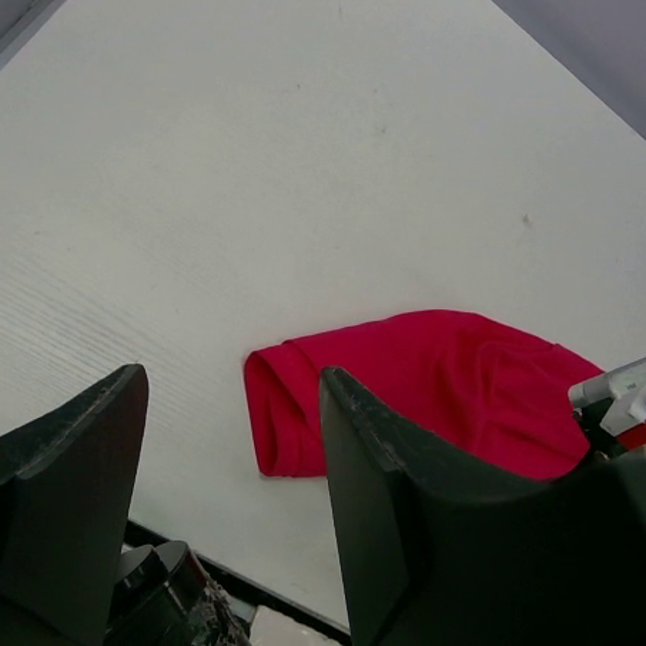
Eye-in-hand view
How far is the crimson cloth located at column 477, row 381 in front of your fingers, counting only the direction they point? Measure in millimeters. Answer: about 176 millimetres
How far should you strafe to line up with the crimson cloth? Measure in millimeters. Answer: 196 millimetres to the right
